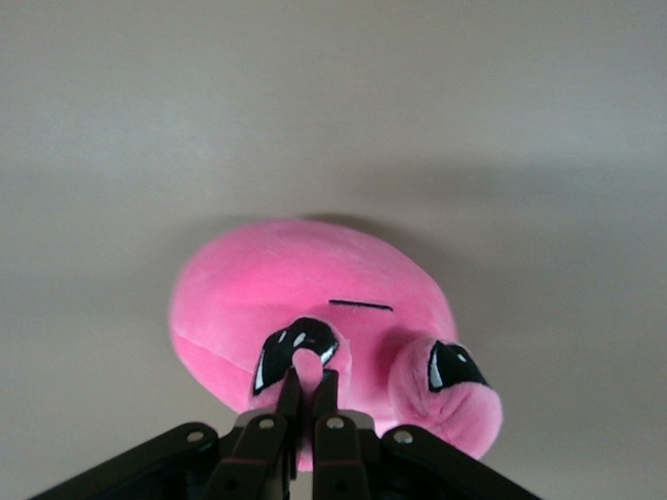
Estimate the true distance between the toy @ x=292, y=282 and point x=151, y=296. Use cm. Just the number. 18.4
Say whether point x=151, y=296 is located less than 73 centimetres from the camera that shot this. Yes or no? yes
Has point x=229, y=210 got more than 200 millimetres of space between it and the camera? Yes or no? yes
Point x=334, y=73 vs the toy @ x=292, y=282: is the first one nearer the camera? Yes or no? no
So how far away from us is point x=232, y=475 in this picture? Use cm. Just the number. 8.9
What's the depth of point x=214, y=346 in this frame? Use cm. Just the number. 22.5
